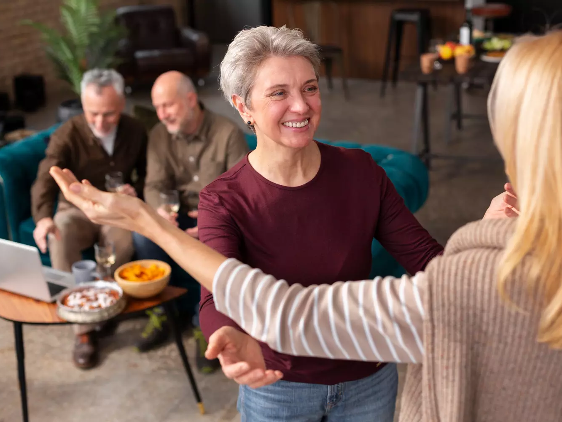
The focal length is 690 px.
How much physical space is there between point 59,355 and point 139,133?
3.86 feet

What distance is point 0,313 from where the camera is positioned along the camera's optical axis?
2.61 metres

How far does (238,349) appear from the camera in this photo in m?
1.18

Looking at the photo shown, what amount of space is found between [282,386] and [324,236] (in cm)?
35

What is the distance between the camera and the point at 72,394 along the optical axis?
298cm

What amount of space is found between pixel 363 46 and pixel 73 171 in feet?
19.4

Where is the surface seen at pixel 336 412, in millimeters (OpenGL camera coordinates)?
(127, -462, -1583)

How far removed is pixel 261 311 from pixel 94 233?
2.64 m

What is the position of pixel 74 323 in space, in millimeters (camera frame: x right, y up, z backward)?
(-752, -407, -2528)

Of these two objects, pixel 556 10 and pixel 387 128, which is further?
pixel 556 10

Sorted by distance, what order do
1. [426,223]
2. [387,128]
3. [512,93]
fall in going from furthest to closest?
1. [387,128]
2. [426,223]
3. [512,93]

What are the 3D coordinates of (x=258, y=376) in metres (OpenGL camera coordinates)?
(-0.04, -0.27, -1.14)

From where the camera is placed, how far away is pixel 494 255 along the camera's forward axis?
0.90m

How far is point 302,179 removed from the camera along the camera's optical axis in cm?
154

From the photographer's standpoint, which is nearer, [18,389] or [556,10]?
[18,389]

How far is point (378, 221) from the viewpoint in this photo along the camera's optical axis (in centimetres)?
160

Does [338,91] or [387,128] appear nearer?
[387,128]

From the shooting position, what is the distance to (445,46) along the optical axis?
5.39 metres

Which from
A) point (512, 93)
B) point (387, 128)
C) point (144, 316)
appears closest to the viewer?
point (512, 93)

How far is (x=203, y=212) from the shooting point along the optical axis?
1.51 m

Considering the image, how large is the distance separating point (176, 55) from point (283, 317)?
7311mm

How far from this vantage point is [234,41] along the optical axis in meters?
1.50

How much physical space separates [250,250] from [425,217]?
11.1 ft
